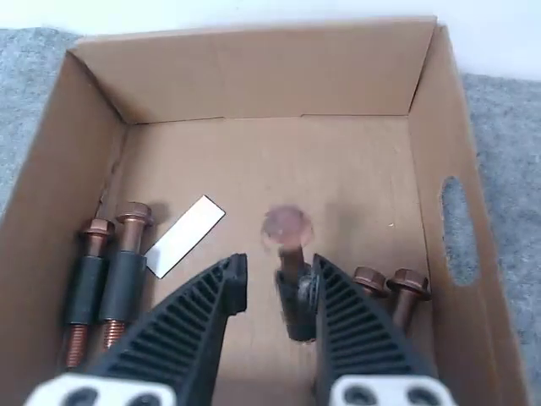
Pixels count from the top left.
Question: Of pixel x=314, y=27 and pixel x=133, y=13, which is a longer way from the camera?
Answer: I think pixel x=133, y=13.

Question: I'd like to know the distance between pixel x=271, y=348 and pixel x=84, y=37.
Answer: It's about 19.1 centimeters.

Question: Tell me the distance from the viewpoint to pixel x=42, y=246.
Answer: It's 18.1 centimeters away.

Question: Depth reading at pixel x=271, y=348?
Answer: Around 18.8 centimeters.

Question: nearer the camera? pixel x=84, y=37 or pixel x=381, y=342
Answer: Pixel x=381, y=342, by the look of it.

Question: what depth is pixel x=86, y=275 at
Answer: Maybe 19.4 centimeters.

